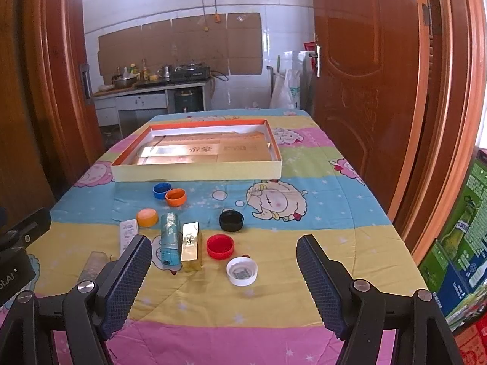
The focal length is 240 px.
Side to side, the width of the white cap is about three centimetres.
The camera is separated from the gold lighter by twenty-five centimetres.
